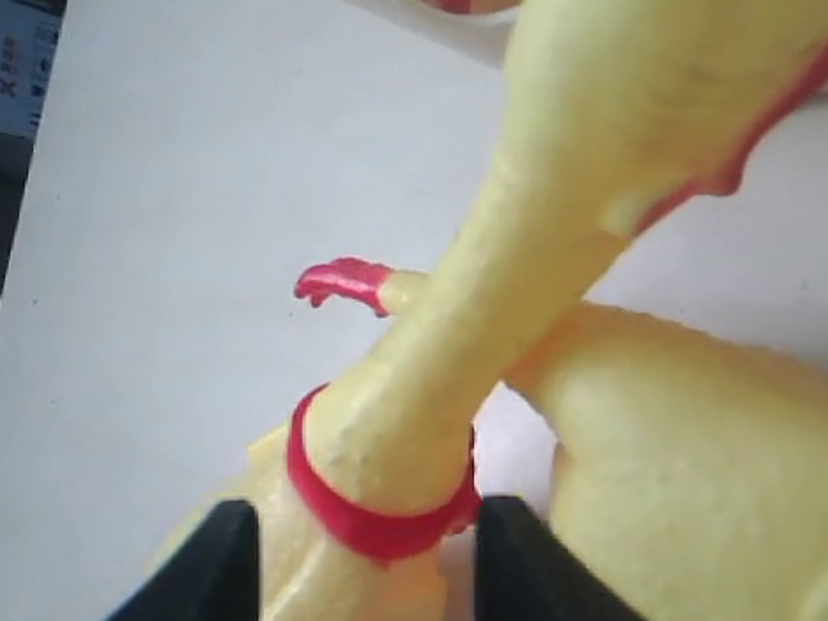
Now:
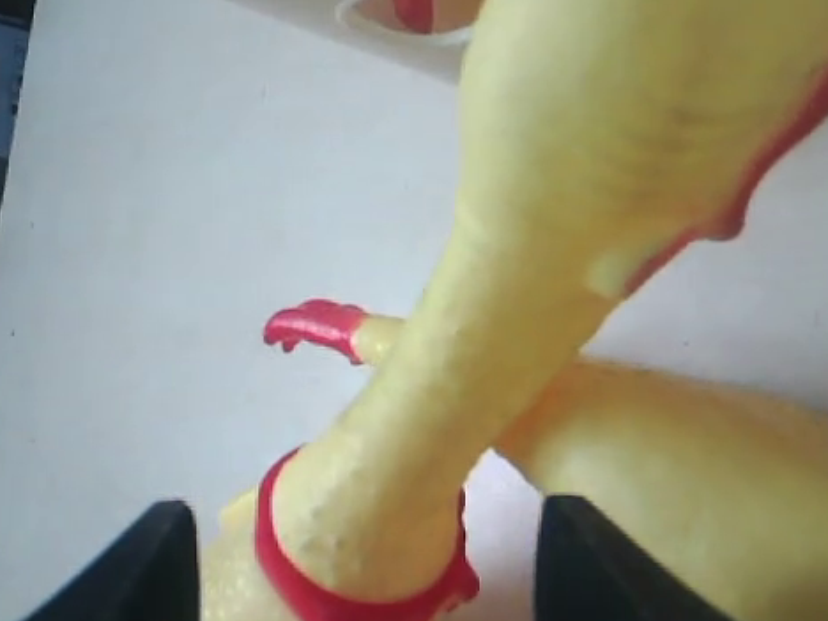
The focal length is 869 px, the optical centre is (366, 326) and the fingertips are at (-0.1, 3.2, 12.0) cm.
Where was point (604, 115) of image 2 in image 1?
[629, 73]
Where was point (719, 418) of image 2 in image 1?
[709, 352]
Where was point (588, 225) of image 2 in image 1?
[608, 170]
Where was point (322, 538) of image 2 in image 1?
[350, 455]
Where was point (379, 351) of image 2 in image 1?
[404, 301]
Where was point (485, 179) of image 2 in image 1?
[522, 128]
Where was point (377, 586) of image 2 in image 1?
[395, 502]
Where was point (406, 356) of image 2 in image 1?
[436, 290]
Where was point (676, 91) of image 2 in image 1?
[691, 54]
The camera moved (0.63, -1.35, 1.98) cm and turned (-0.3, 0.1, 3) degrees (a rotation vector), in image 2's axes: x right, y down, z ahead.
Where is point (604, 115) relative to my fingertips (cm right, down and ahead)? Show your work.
Same point in image 1: (629, 73)
Lens distortion: small
Without the rotation = (629, 73) rotated by (0.3, -0.1, -3) degrees = (614, 55)
Shift in y = 55 - 115 = -60 px
Pixels from centre = 55 - 326 = -271 px
Depth = (focal length * move down - pixels from centre * move ahead) / shift = (869 * (-1.35) - (-271) * 1.98) / (-60) = (-1173.15 - (-536.58)) / (-60) = -636.57 / (-60) = 10.6 cm
Right of the camera = (x - centre x) * depth / focal length = (604 - 366) * 10.6 / 869 = 2.9 cm
Down from the camera = (y - centre y) * depth / focal length = (115 - 326) * 10.6 / 869 = -2.6 cm
Offset = (right, down, depth) - fingertips = (2.9, -2.6, 10.6) - (-0.1, 3.2, 12.0) = (3.0, -5.8, -1.4) cm
Would the fingertips close on that exact spot? no
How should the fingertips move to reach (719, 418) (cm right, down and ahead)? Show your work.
Same point in image 1: (709, 352)
Lens distortion: small
Without the rotation = (709, 352) rotated by (0.3, -0.1, -3) degrees = (708, 330)
Shift in y = 330 - 418 = -88 px
Pixels from centre = 330 - 326 = 4 px
Depth = (focal length * move down - pixels from centre * move ahead) / shift = (869 * (-1.35) - 4 * 1.98) / (-88) = (-1173.15 - 7.92) / (-88) = -1181.07 / (-88) = 13.4 cm
Right of the camera = (x - centre x) * depth / focal length = (719 - 366) * 13.4 / 869 = 5.4 cm
Down from the camera = (y - centre y) * depth / focal length = (418 - 326) * 13.4 / 869 = 1.4 cm
Offset = (right, down, depth) - fingertips = (5.4, 1.4, 13.4) - (-0.1, 3.2, 12.0) = (5.5, -1.8, 1.4) cm
Would the fingertips close on that exact spot? no
